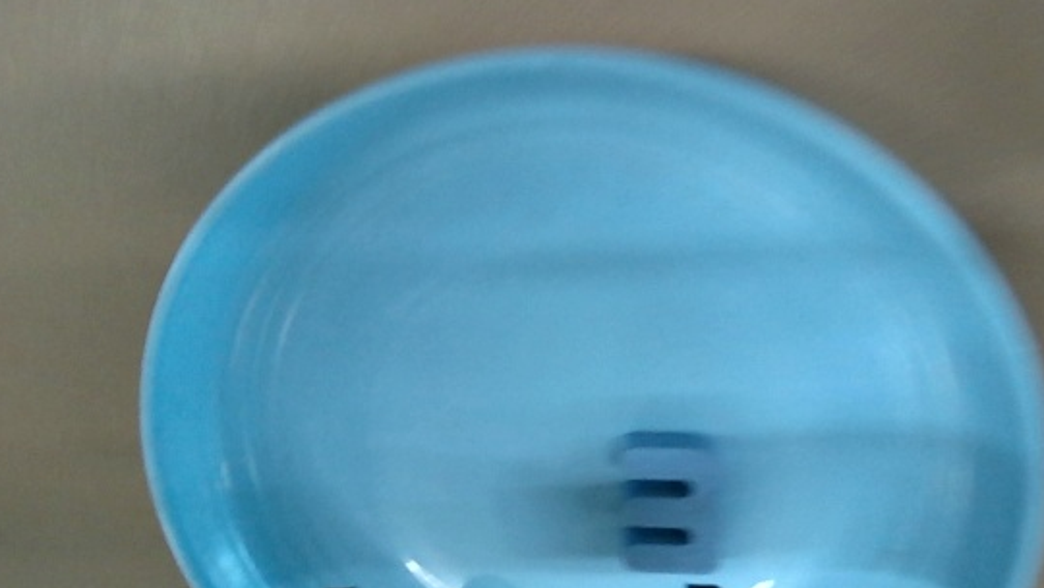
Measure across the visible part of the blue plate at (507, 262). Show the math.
Physical size ~ 19.0 cm
Edge pixels: (168, 537), (1006, 288)
Apparent size = sqrt((1006 - 168)**2 + (537 - 288)**2) = 874 px
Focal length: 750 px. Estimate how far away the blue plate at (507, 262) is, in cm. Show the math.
Depth = focal length * physical size / apparent size = 750 * 19.0 / 874 = 16.3 cm
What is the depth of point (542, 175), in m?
0.153
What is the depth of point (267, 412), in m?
0.181
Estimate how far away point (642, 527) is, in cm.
18.6
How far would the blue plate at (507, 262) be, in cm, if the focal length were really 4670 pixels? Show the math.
Depth = focal length * physical size / apparent size = 4670 * 19.0 / 874 = 101.5 cm
